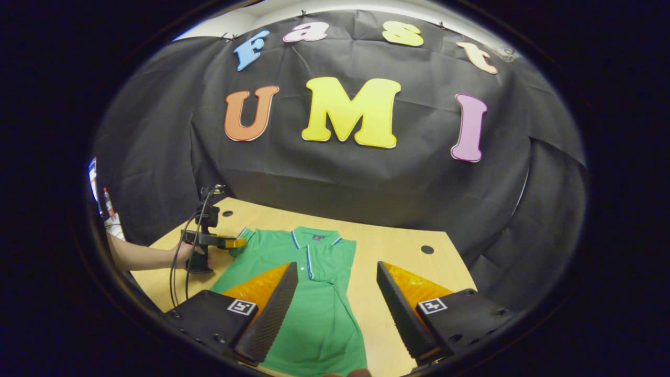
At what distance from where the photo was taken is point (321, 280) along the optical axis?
0.372m

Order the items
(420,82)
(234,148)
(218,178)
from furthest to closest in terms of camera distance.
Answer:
(218,178), (234,148), (420,82)

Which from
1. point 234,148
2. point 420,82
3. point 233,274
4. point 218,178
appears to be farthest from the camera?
point 218,178

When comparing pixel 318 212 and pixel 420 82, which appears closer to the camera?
pixel 420 82

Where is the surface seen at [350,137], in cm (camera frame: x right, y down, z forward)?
(5.2, -22.7, 57.4)

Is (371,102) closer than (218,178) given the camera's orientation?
Yes

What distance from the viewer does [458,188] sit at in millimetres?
536

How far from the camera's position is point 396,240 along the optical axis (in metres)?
0.570

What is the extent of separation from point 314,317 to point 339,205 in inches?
19.07

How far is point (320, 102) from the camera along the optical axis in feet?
1.799

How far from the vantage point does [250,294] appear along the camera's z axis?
0.082 metres

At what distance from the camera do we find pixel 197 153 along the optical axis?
66.2 centimetres

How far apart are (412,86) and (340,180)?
20.08 inches

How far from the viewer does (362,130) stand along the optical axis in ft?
1.820

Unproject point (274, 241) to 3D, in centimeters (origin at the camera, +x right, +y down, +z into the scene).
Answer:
(-19.7, 17.5, 49.3)

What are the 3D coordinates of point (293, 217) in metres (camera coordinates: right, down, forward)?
(-0.174, 0.115, 0.673)

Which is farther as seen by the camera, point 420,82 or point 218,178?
point 218,178

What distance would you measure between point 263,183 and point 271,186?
4.8cm

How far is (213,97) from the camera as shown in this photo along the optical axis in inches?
22.10

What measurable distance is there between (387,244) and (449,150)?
0.454 meters

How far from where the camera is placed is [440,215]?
1.978ft

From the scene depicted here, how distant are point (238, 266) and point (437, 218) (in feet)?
2.470

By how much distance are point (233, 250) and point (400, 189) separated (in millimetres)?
630
